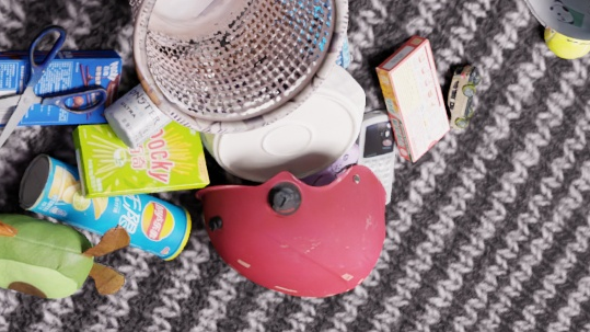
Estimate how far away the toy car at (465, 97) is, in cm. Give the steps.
Edge pixels: (468, 63), (459, 131)
Physical span across the line of sight ≈ 9.2 cm
Span in pixels = √((468 - 459)² + (131 - 63)²) = 69 px
Focal length ≈ 1000 px
Distance from the camera = focal length · physical span / span in pixels = 1000 · 9.2 / 69 = 133.3 cm
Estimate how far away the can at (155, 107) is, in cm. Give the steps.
Edge pixels: (136, 43), (204, 128)
Physical span across the line of sight ≈ 12.7 cm
Span in pixels = √((204 - 136)² + (128 - 43)²) = 109 px
Distance from the camera = focal length · physical span / span in pixels = 1000 · 12.7 / 109 = 116.5 cm
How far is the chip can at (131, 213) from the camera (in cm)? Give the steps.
Edge pixels: (22, 177), (188, 241)
Physical span across the line of sight ≈ 21.7 cm
Span in pixels = √((188 - 22)² + (241 - 177)²) = 178 px
Distance from the camera = focal length · physical span / span in pixels = 1000 · 21.7 / 178 = 121.9 cm
